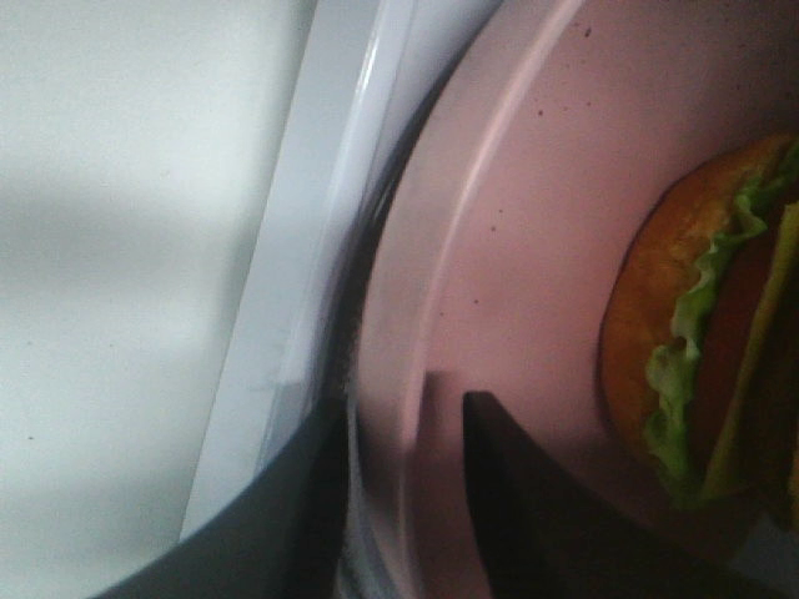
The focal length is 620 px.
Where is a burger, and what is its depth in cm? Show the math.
Position in the image: (700, 336)
Endpoints: (699, 166), (699, 506)
Size in the image = 506 - 166 = 340 px
Real size ≈ 9.5 cm
Distance from the camera = focal length × real size / size in the image = 620 × 9.5 / 340 = 17.3 cm
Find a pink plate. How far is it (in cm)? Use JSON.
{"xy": [578, 106], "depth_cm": 15.6}
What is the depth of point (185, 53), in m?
0.150
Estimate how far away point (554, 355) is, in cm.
18.2
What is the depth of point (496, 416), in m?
0.108
